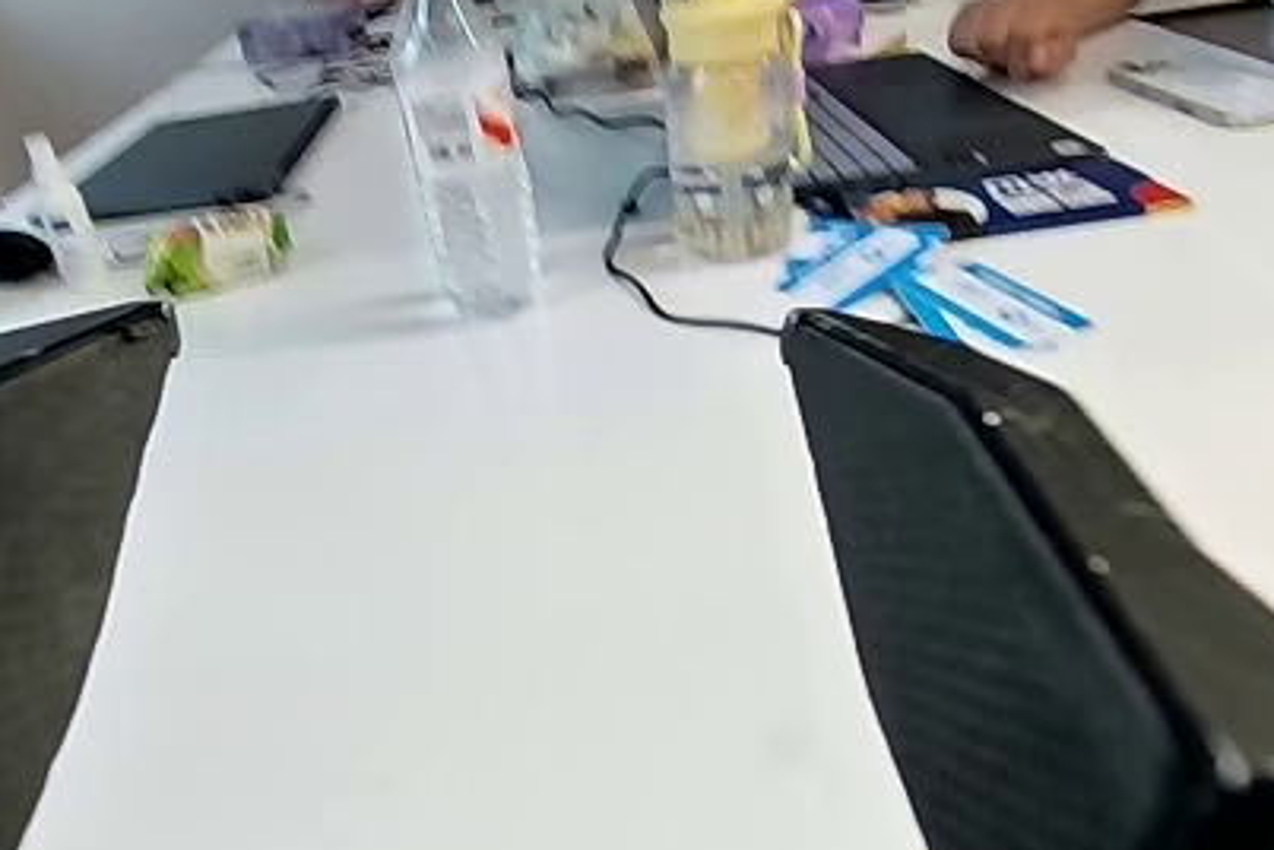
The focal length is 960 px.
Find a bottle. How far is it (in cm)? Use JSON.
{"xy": [454, 93], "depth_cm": 56.0}
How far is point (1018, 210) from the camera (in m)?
0.655
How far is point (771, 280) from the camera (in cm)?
62.3
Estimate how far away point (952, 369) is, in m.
0.074
